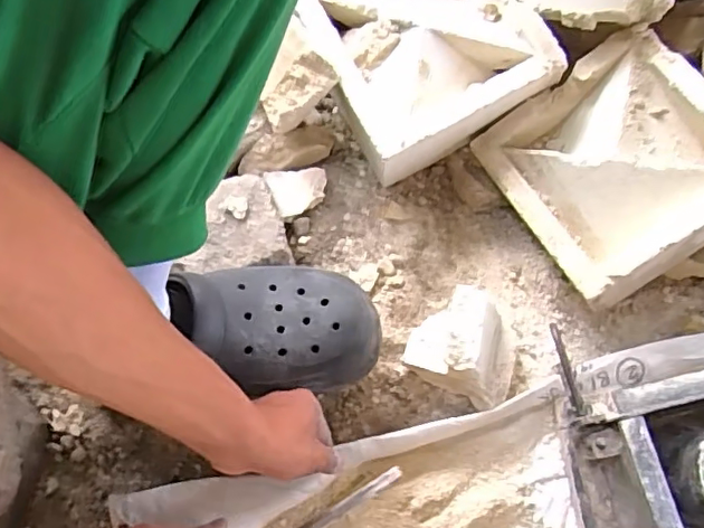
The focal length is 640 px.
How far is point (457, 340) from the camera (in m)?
0.543
